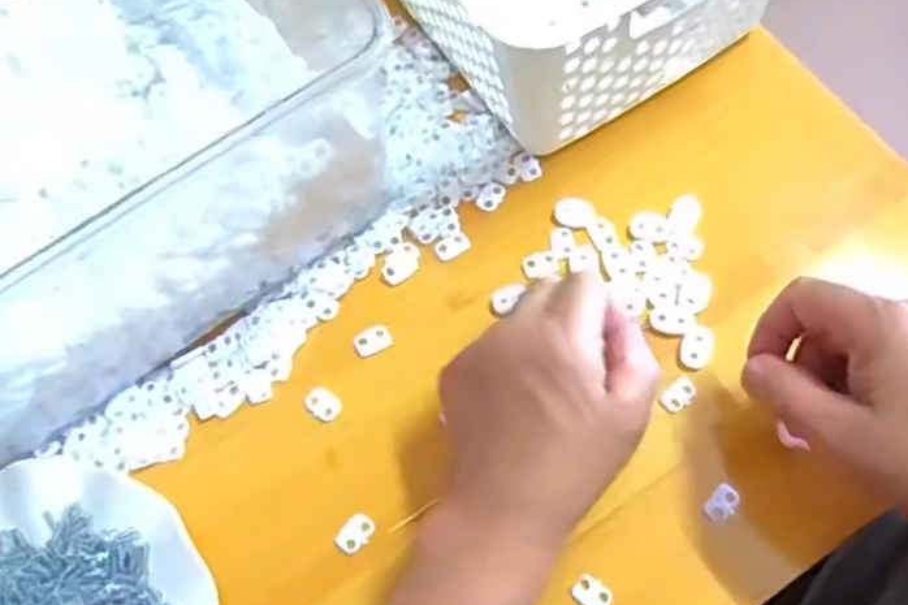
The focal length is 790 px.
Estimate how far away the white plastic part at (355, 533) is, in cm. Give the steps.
Opposite edges: (369, 516), (340, 551)
Physical size ≈ 2.2 cm
Apparent size = sqrt((369 - 340)^2 + (551 - 516)^2) = 45 px
Depth = focal length * physical size / apparent size = 790 * 2.2 / 45 = 38.6 cm
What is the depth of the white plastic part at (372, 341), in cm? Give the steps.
Opposite edges: (354, 350), (389, 332)
Physical size ≈ 2.1 cm
Apparent size = sqrt((389 - 354)^2 + (350 - 332)^2) = 39 px
Depth = focal length * physical size / apparent size = 790 * 2.1 / 39 = 42.5 cm
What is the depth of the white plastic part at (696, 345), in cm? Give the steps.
Opposite edges: (695, 325), (695, 371)
Physical size ≈ 2.4 cm
Apparent size = 371 - 325 = 46 px
Depth = focal length * physical size / apparent size = 790 * 2.4 / 46 = 41.2 cm
